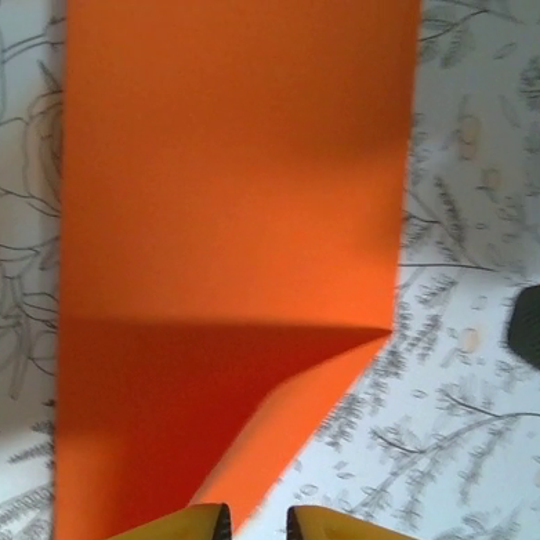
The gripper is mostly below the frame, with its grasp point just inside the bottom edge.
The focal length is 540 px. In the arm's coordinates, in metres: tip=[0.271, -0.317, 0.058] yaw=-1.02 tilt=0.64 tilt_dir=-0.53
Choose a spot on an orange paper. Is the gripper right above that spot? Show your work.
Orange paper: pixel (236, 130)
Going straight down, the gripper lands at: (161, 452)
Offset right in the picture ≈ 0.021 m
Offset up in the picture ≈ 0.075 m
Picture right, in the arm's axes = (cos(yaw), sin(yaw)) = (cos(-1.02), sin(-1.02)) = (0.523, -0.852)
Picture up, in the arm's axes = (-sin(yaw), cos(yaw)) = (0.852, 0.523)
Move = offset right * picture right + offset up * picture up = 0.021 * (0.523, -0.852) + 0.075 * (0.852, 0.523) = (0.075, 0.021) m
Target = tip + move = (0.271, -0.317) + (0.075, 0.021) = (0.346, -0.296) m
Length of the move = sqrt(0.075^2 + 0.021^2) = 0.078 m
Lined up (within 0.02 m)? 0.078 >= 0.02, so no
